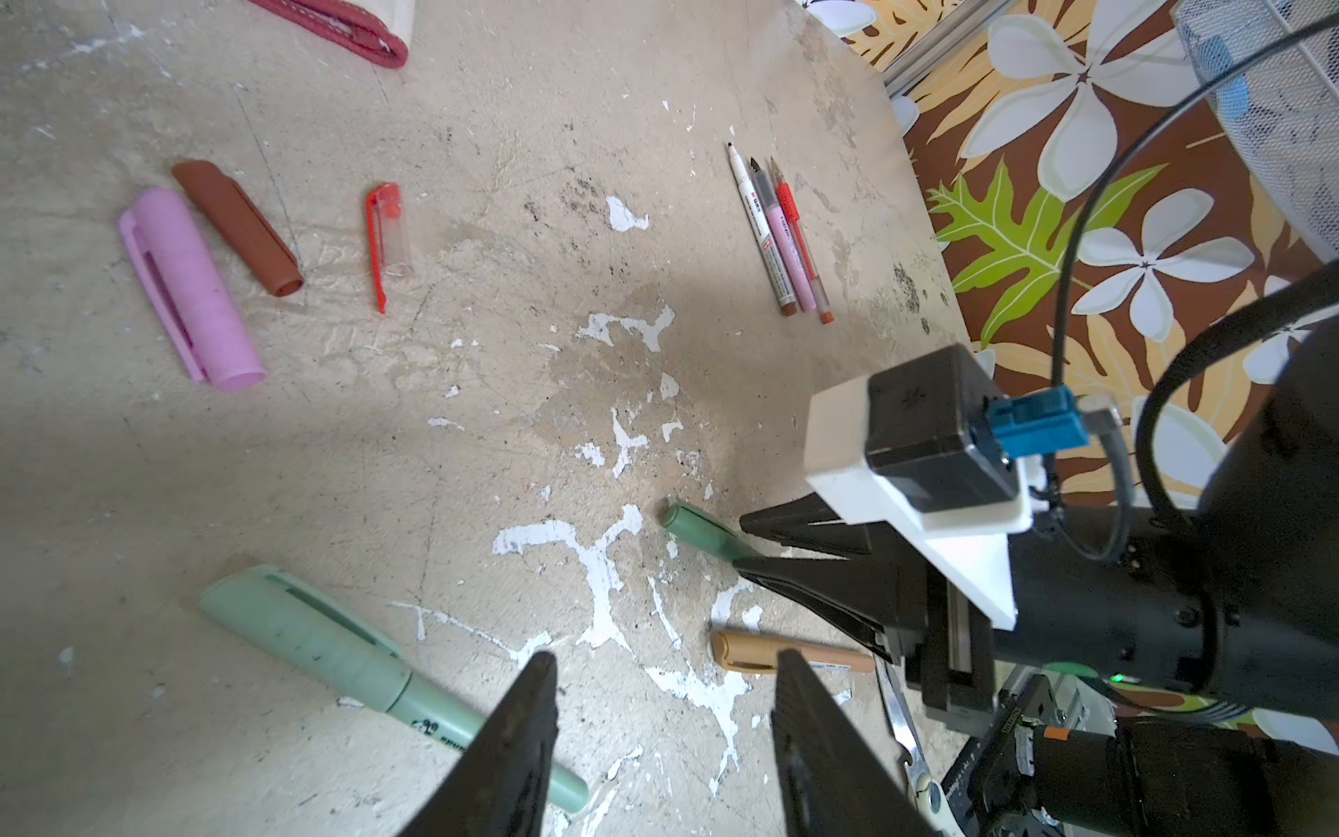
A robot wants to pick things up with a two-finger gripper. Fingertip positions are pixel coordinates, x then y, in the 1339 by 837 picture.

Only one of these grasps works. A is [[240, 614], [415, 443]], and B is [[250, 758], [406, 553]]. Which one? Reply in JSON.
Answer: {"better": "B", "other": "finger_hits_object"}

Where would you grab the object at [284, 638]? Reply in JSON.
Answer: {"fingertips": [[261, 781], [427, 558]]}

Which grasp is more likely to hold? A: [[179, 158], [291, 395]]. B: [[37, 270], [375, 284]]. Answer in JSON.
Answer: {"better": "A", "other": "slips"}

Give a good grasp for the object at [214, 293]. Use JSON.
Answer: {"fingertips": [[176, 148], [267, 415]]}

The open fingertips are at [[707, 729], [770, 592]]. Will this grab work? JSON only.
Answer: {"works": true}

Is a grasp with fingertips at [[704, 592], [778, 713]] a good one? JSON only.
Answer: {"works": false, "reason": "slips"}

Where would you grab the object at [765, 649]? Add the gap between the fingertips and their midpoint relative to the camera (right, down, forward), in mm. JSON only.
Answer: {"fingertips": [[734, 698], [739, 610]], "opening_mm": 39, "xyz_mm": [36, 114, 239]}

